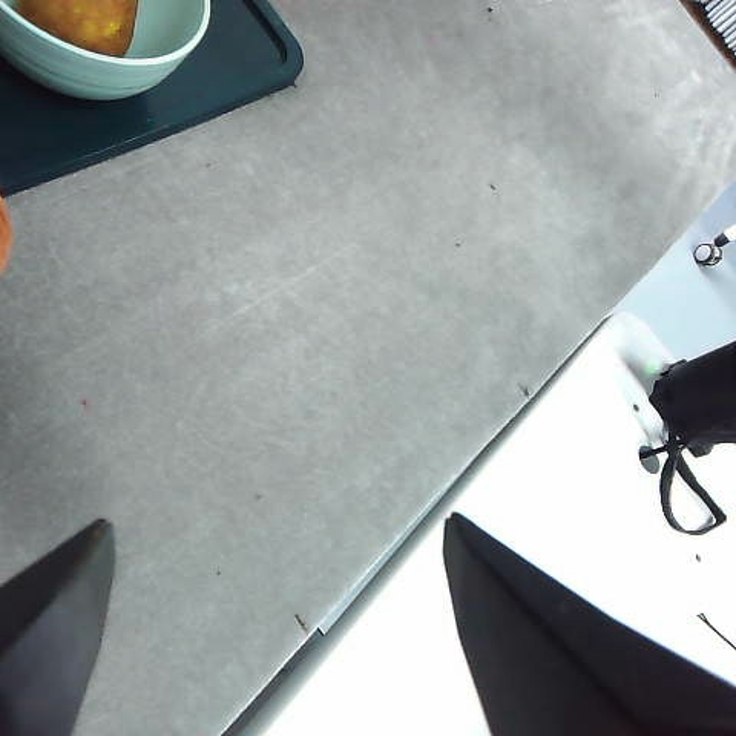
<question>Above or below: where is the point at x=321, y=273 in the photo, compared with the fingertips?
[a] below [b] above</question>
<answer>[b]</answer>
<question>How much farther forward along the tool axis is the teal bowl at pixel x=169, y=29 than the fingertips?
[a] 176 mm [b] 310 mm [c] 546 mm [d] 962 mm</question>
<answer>[b]</answer>
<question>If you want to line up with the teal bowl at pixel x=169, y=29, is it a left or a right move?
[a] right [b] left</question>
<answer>[b]</answer>
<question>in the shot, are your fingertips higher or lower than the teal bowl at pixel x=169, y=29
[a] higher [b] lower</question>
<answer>[b]</answer>
